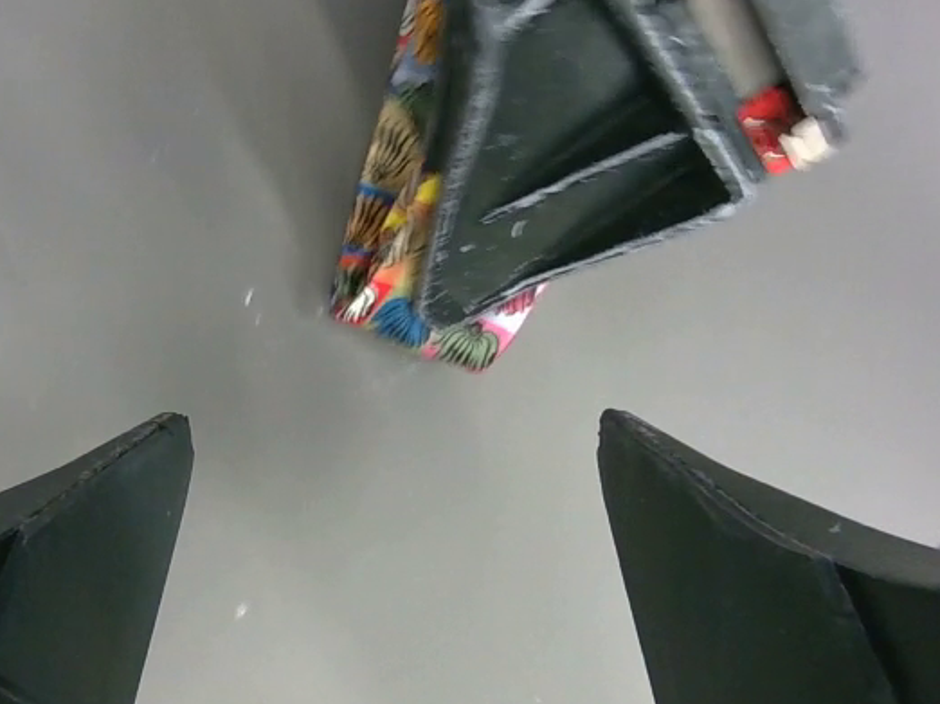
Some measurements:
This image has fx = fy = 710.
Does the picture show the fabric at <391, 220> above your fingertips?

Yes.

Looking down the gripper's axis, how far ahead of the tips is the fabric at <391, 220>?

It's 2.5 inches.

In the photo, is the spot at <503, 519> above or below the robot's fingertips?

In the photo, the spot at <503, 519> is below the robot's fingertips.

